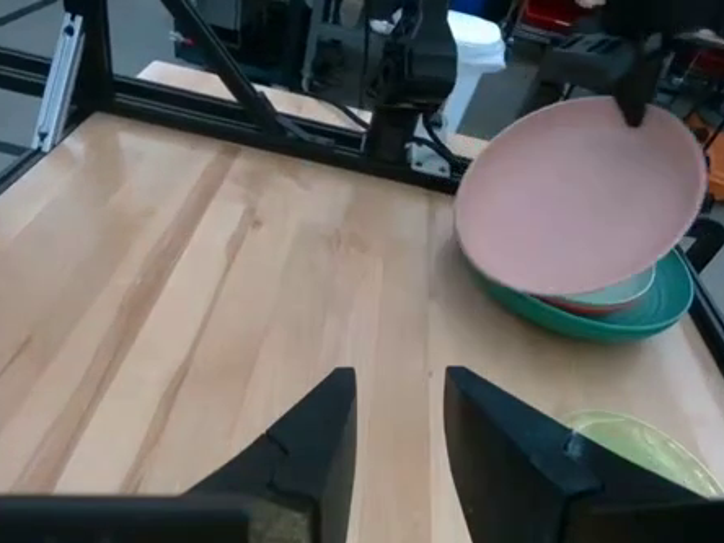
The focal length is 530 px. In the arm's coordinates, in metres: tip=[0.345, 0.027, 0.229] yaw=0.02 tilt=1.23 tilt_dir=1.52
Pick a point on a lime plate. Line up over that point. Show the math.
Lime plate: at (617, 431)
Where the gripper would land: below the image
Offset right in the image ≈ 0.262 m
Offset up in the image ≈ 0.187 m
Image right, in the arm's axes = (cos(yaw), sin(yaw)) = (cos(0.02), sin(0.02)) = (1.000, 0.020)
Image up, in the arm's axes = (-sin(yaw), cos(yaw)) = (-0.020, 1.000)
Move = offset right × image right + offset up × image up = 0.262 × (1.000, 0.020) + 0.187 × (-0.020, 1.000) = (0.258, 0.192) m
New position = tip + move = (0.345, 0.027) + (0.258, 0.192) = (0.603, 0.219) m
Distance to move = √(0.258² + 0.192²) = 0.322 m
Lined up already (within 0.02 m)? 0.322 ≥ 0.02, so no
